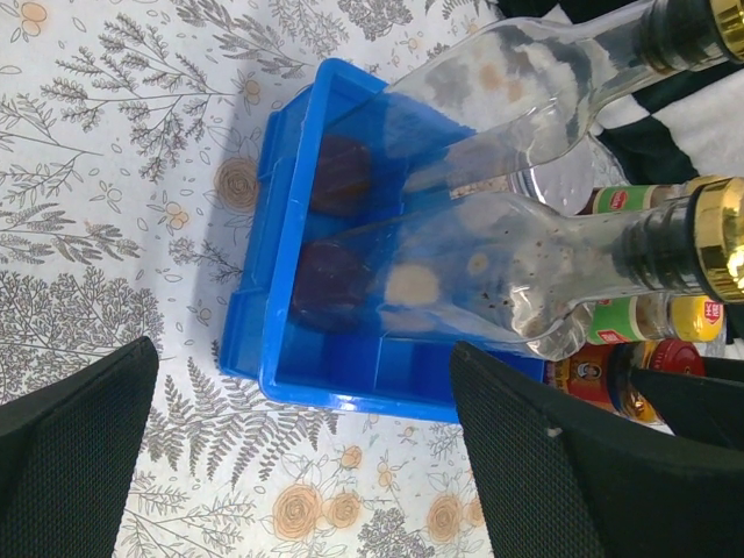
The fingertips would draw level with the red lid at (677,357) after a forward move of 111 millimeters.
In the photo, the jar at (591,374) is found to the right of the gripper.
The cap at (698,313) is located 236 millimeters from the end effector's fingertips.
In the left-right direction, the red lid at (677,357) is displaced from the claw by 271 millimeters to the right.
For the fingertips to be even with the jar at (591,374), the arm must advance 111 millimeters.
